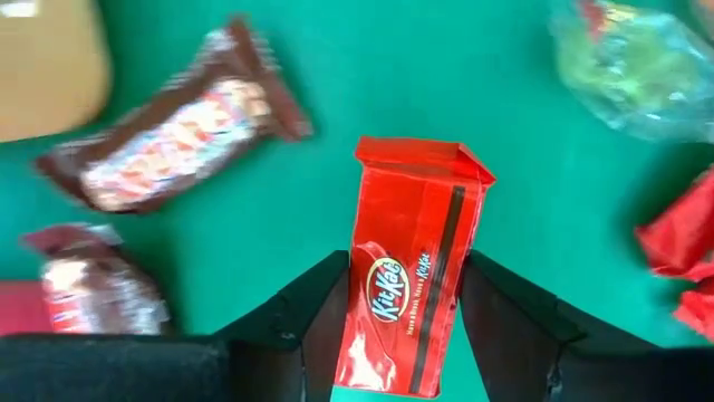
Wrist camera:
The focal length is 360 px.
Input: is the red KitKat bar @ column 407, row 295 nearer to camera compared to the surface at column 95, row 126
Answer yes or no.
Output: yes
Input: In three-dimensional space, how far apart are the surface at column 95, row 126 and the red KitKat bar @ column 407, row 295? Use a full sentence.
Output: The distance from the surface at column 95, row 126 to the red KitKat bar @ column 407, row 295 is 14 cm.
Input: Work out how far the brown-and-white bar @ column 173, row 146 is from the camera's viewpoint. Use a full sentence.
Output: The distance from the camera to the brown-and-white bar @ column 173, row 146 is 13 cm.
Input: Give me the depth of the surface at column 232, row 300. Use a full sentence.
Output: Relative to the camera, the surface at column 232, row 300 sits at a depth of 16 cm.
